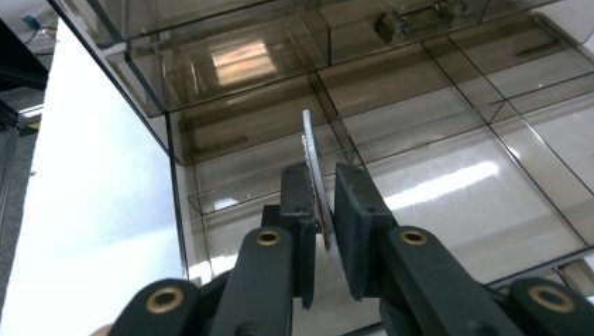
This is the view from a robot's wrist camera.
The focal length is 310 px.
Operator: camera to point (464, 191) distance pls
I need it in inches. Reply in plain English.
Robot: Relative to the camera, point (464, 191) sits at a depth of 5.6 inches.
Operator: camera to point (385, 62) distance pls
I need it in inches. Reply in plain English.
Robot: Relative to the camera, point (385, 62) sits at a depth of 7.3 inches.
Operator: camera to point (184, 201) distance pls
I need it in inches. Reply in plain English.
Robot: Relative to the camera, point (184, 201) sits at a depth of 5.4 inches.
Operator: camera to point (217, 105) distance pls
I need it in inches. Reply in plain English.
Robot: Relative to the camera, point (217, 105) sits at a depth of 7.0 inches.
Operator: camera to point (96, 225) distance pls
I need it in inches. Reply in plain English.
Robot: Relative to the camera, point (96, 225) sits at a depth of 5.7 inches.
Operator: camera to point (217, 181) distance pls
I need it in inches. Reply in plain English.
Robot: Relative to the camera, point (217, 181) sits at a depth of 5.9 inches.
